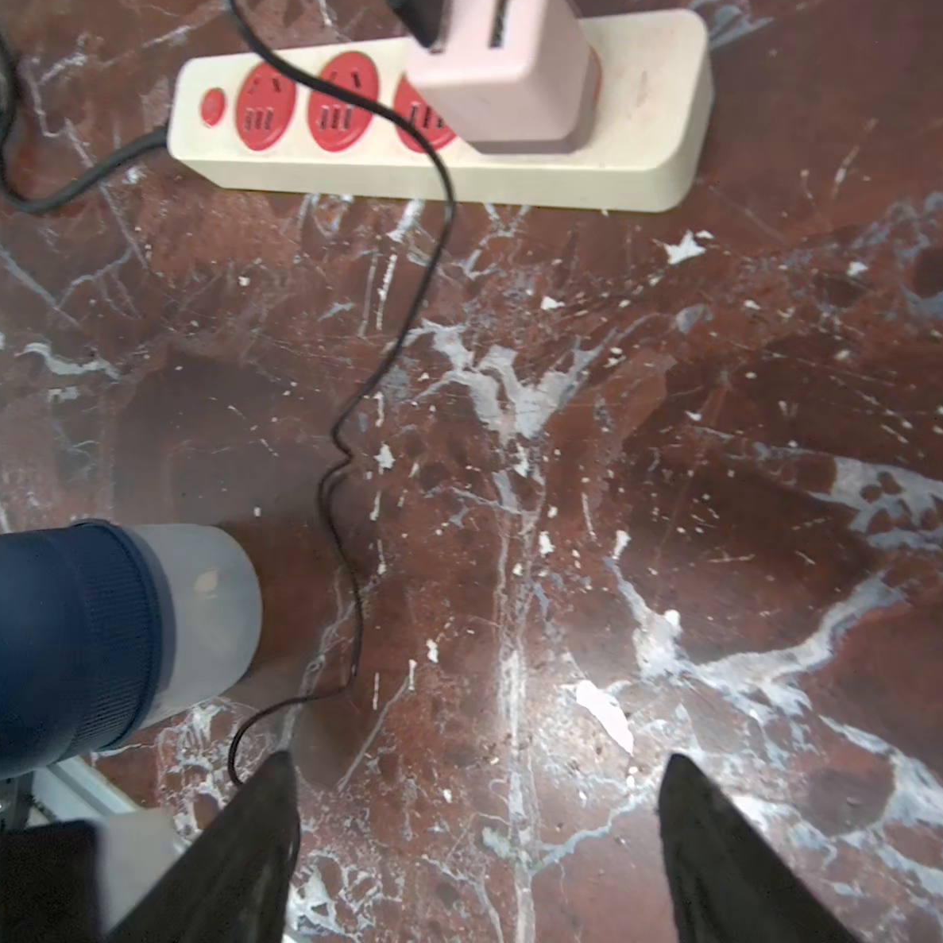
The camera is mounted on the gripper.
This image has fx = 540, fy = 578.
Would the gripper fingertips overshoot the pale USB charging adapter at (504, 71) given a forward move of 7 centimetres?
1. No
2. Yes
1. No

For the pale USB charging adapter at (504, 71), the stationary target, which direction must the power strip at (245, 130) be moved horizontally in the image?
1. left
2. right
2. right

what side of the black plug at (424, 31) is the gripper on, horizontally speaking, in this image?
1. left
2. right
2. right

Is advancing the gripper 9.7 centimetres enough to take its fingertips past the power strip at (245, 130)?
1. No
2. Yes
1. No

hey, quick one: if someone slid the black plug at (424, 31) over to the power strip at (245, 130), would it be getting closer to the camera or farther from it?
1. closer
2. farther
2. farther

